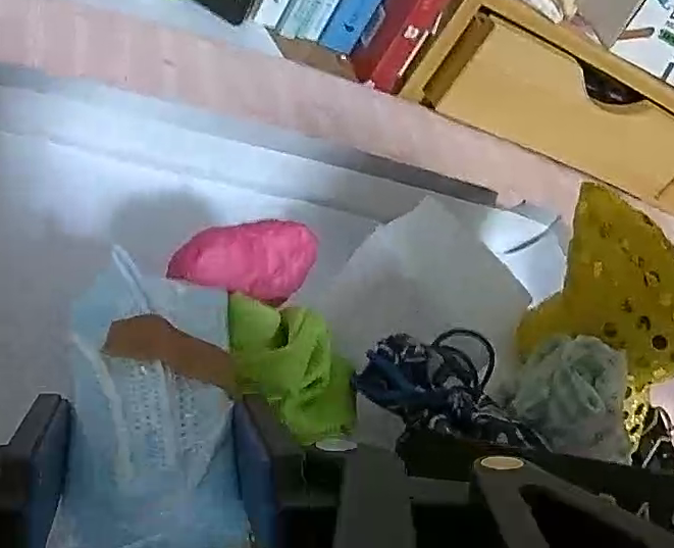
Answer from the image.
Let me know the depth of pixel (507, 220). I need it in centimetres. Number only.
37.6
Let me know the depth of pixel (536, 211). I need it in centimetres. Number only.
39.0
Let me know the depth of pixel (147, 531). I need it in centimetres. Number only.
11.6
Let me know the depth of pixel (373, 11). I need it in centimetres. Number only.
44.4
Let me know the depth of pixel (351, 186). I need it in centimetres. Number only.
32.7
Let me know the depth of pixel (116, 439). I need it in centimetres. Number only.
12.2
